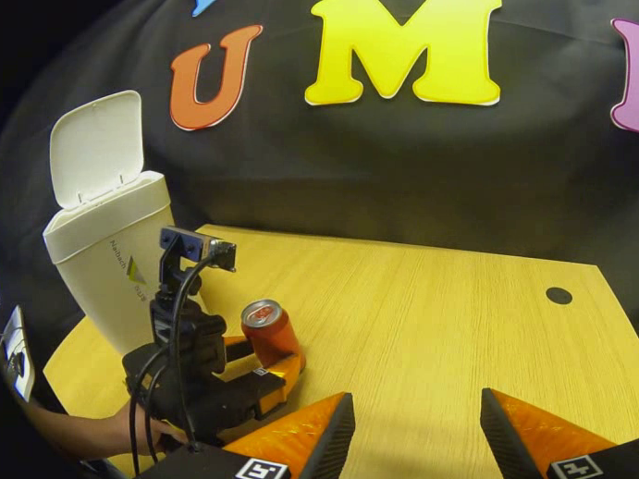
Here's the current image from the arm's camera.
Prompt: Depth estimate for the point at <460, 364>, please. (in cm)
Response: roughly 32 cm

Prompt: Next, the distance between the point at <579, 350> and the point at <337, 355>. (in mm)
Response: roughly 358 mm

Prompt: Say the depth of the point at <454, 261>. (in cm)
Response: roughly 55 cm

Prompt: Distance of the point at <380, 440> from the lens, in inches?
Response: roughly 10 in

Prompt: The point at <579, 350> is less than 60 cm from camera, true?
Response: yes

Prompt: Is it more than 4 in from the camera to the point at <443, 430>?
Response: yes

